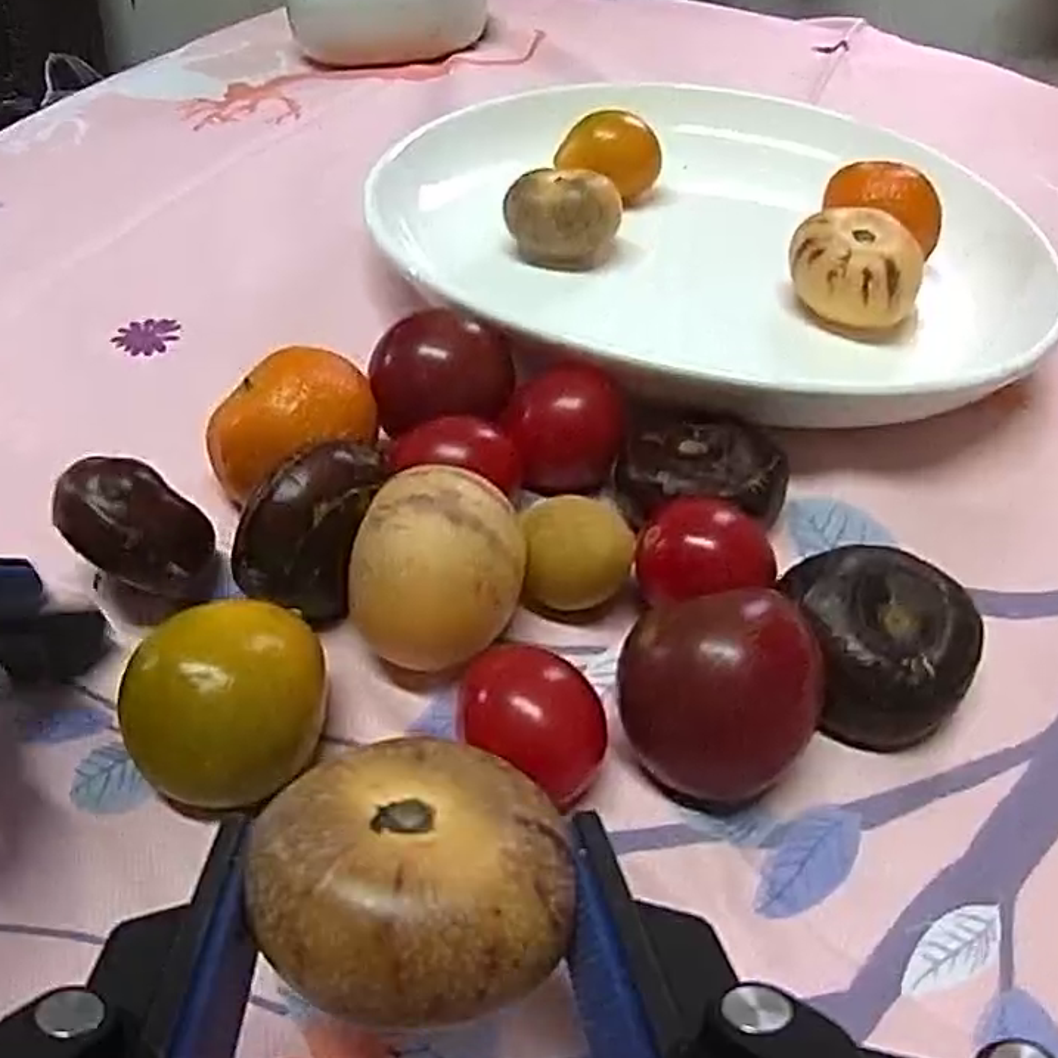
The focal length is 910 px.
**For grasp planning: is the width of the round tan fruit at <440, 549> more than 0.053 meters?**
nope

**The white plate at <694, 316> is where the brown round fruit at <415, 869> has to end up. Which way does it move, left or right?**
right

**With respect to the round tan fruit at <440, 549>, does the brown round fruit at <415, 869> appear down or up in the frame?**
down

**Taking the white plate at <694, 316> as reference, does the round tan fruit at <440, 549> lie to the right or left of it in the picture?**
left

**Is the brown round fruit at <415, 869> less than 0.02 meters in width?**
nope

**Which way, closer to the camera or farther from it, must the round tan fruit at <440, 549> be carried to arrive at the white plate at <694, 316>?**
farther

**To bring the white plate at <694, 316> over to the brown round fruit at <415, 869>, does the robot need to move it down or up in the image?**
down

